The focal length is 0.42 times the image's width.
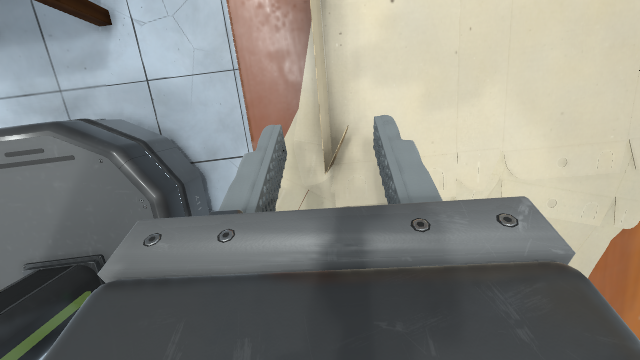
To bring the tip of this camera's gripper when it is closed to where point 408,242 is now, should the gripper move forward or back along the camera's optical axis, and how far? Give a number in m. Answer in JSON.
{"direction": "back", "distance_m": 0.095}

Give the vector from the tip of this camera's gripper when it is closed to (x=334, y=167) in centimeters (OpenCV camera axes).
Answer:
(0.9, 1.4, 10.3)

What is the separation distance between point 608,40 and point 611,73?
0.094 feet

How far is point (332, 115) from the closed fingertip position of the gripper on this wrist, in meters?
0.098

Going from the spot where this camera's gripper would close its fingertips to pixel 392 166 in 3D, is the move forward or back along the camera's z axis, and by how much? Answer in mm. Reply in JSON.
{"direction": "back", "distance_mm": 48}

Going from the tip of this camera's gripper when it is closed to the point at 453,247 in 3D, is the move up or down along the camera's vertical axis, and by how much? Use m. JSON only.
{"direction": "down", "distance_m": 0.041}

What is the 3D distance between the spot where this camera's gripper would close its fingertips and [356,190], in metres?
0.118

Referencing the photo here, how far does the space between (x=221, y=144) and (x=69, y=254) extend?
444 mm

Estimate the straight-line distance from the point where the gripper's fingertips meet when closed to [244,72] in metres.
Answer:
0.129

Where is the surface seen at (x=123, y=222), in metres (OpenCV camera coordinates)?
(-0.441, 0.095, 0.630)

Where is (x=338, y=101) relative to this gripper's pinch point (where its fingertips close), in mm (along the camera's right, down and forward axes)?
(12, -45, 89)

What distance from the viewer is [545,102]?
0.840 ft

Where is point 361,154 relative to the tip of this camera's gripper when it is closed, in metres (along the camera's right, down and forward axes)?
(0.034, 0.002, 0.101)

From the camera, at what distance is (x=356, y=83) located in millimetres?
248

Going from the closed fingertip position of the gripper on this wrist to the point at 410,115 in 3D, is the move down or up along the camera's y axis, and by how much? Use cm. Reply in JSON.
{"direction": "up", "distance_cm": 3.3}

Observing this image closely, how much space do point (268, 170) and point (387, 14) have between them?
192 millimetres

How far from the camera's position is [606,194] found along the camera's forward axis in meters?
0.279

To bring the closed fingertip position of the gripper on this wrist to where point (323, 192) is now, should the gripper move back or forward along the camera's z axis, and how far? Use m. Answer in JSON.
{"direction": "forward", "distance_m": 0.110}

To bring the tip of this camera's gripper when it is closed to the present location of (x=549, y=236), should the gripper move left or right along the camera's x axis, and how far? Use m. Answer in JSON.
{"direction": "right", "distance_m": 0.047}

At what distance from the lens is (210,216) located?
0.082 m
